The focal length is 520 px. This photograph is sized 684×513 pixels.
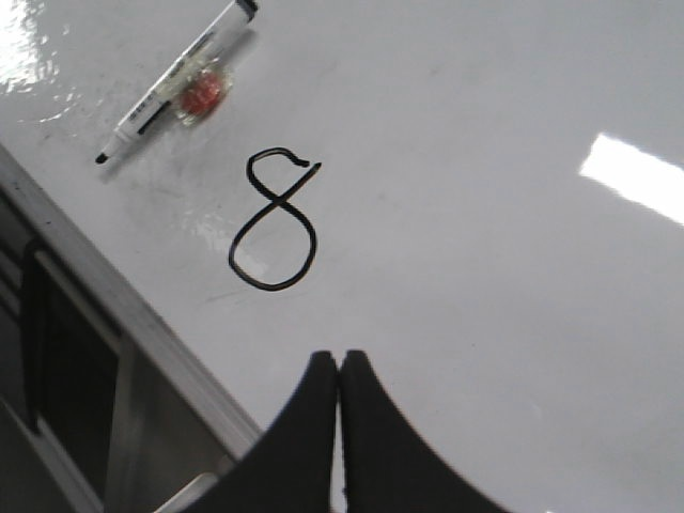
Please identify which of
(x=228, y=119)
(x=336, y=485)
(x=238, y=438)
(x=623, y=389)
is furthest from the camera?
(x=228, y=119)

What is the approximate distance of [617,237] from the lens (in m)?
0.238

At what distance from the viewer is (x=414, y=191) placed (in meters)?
0.275

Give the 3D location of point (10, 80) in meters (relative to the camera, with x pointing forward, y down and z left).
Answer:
(0.401, -0.125, 0.256)

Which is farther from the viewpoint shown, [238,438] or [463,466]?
[238,438]

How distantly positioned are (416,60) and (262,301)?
161 millimetres

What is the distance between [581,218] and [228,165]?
199 mm

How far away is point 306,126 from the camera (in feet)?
1.011

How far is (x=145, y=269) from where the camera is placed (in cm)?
31.2

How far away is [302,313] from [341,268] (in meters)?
0.031

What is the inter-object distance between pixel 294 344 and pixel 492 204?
0.404ft

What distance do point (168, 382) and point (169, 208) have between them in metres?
0.104

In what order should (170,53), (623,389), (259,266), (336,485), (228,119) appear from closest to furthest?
(336,485), (623,389), (259,266), (228,119), (170,53)

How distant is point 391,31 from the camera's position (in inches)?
12.16

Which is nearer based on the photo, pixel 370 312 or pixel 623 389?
pixel 623 389

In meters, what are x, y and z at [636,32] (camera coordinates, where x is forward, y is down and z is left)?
(0.262, -0.106, -0.144)

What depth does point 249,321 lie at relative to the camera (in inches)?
11.15

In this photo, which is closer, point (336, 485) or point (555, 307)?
point (336, 485)

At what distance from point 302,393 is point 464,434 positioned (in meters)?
0.167

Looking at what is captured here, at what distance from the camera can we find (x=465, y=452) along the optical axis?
0.764 ft

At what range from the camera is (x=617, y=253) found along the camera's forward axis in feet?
0.775

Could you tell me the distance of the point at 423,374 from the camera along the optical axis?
0.248m

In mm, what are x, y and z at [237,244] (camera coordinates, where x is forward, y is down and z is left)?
(300, -1, 62)
